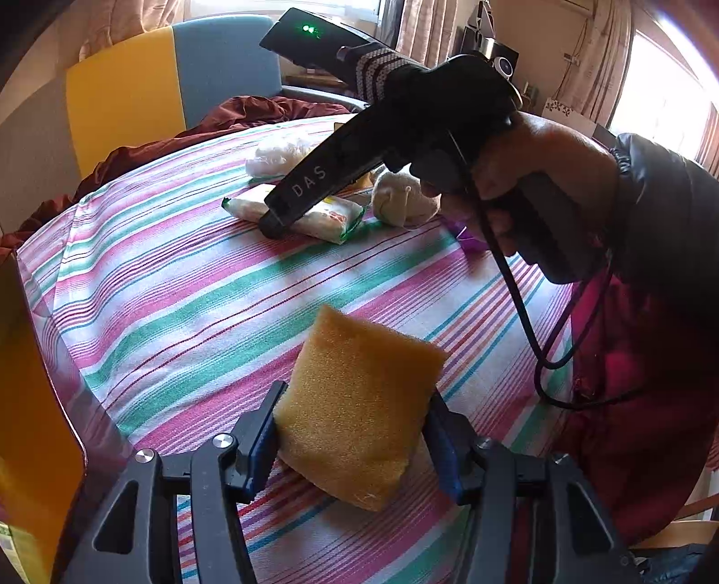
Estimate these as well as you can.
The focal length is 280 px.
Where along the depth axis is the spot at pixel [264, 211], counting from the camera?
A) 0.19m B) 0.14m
A
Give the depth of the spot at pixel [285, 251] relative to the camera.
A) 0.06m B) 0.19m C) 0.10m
B
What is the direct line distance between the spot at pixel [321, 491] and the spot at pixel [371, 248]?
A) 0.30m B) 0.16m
B
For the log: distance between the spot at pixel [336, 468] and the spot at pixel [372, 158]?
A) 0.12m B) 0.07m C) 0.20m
A
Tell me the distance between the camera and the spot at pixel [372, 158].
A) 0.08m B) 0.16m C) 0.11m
C
